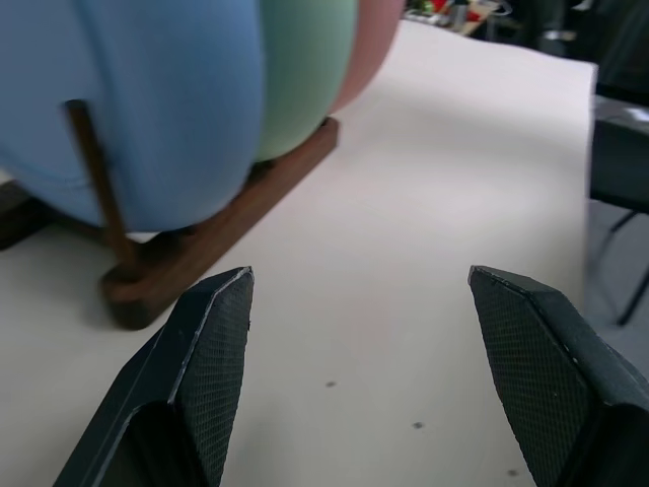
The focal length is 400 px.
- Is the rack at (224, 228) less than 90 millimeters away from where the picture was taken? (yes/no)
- No.
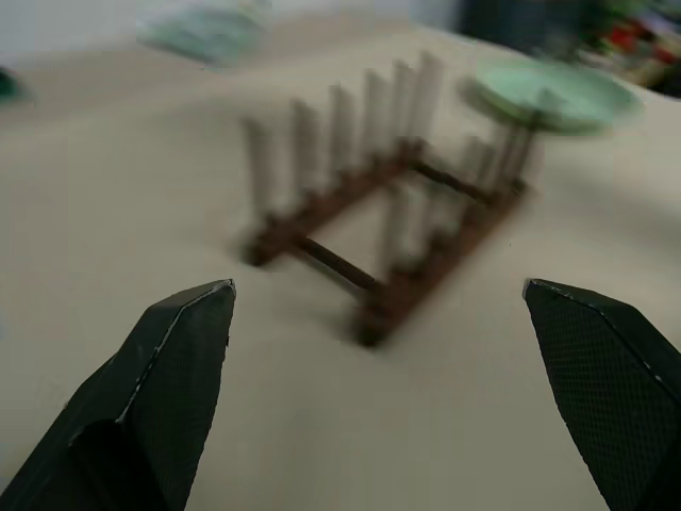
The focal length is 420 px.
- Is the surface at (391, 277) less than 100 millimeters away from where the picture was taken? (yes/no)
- No.
